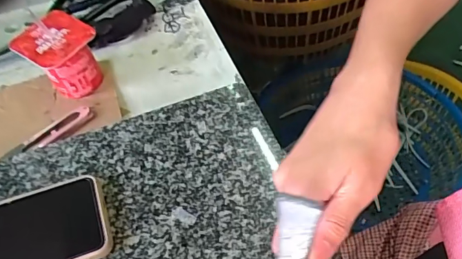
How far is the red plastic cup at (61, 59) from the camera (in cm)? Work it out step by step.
Opposite edges: (30, 25), (99, 86)
Real size ~ 9.4 cm
Size in pixels = sqrt((99 - 30)**2 + (86 - 25)**2) = 92 px
Focal length ~ 420 px
Depth = focal length * real size / size in pixels = 420 * 9.4 / 92 = 42.9 cm
